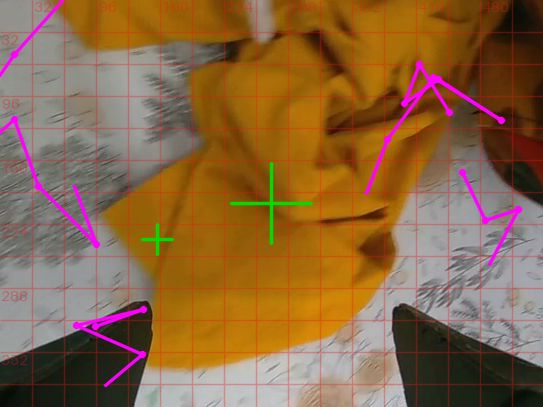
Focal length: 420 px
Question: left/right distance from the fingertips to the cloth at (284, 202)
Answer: 0.6 centimeters to the right.

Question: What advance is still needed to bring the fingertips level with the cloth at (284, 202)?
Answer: 5.4 centimeters.

